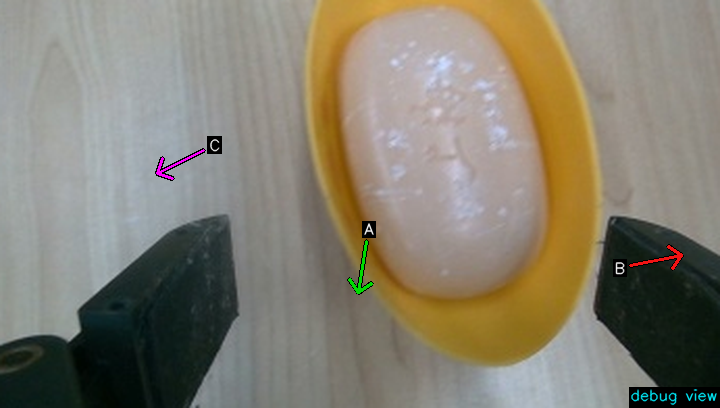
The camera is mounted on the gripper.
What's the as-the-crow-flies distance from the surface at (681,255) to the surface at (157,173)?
~7.1 inches
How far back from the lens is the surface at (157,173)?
~7.4 inches
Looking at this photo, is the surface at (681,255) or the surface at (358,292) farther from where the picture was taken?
the surface at (358,292)
